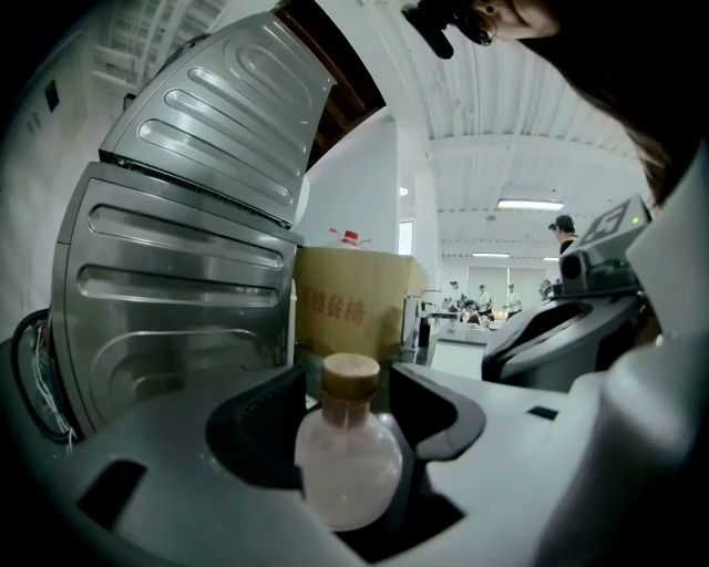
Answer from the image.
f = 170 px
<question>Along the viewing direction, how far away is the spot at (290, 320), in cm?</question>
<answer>44.4 centimetres</answer>
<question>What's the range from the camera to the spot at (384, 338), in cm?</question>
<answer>52.1 centimetres</answer>
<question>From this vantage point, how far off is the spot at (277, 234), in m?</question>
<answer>0.387 metres</answer>
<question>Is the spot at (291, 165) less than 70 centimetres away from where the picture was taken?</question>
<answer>Yes</answer>
